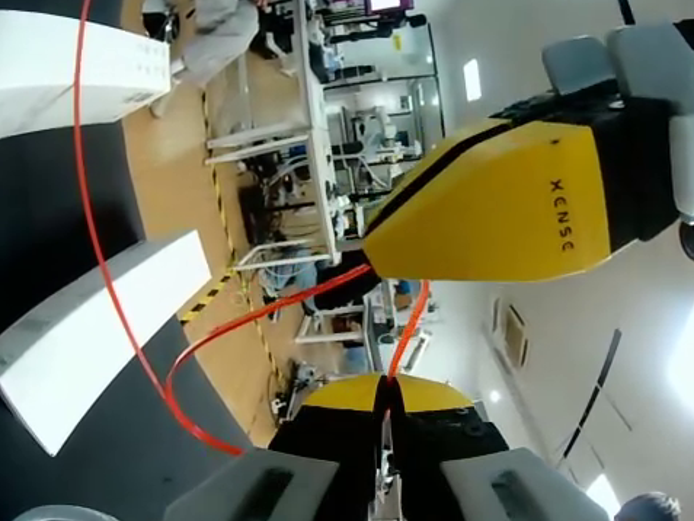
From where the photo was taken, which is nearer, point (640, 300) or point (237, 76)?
point (640, 300)

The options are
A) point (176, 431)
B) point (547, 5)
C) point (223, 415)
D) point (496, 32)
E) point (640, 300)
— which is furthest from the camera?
point (496, 32)

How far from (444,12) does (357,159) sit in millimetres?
3943

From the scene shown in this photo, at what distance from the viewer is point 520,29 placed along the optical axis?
210.5 cm

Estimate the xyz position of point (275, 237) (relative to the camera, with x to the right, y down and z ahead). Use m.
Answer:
(-0.658, -0.200, 2.768)

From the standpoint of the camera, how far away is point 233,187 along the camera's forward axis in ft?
6.933

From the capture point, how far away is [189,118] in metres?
1.539

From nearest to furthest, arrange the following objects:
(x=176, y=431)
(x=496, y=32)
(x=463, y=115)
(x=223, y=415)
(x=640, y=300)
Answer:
(x=176, y=431) < (x=223, y=415) < (x=640, y=300) < (x=496, y=32) < (x=463, y=115)

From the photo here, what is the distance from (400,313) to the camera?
15.625 ft

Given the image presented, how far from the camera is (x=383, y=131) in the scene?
9.095 ft

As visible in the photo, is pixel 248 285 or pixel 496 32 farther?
pixel 496 32

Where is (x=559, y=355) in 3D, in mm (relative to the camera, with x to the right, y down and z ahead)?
(2046, 989, 2391)

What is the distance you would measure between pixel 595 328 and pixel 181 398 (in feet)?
8.594

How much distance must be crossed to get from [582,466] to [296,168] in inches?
161.16

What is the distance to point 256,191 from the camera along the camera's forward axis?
7.860ft

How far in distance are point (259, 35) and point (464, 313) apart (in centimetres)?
495.2

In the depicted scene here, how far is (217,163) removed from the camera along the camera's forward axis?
74.36 inches

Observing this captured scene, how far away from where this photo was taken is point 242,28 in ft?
3.261

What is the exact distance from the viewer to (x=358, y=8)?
222.8cm

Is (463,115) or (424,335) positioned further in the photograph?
(463,115)

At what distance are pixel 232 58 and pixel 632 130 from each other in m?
1.526

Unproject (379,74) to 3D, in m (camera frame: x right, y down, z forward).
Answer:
(0.500, -3.424, 4.923)

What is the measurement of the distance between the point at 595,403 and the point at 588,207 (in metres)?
2.827
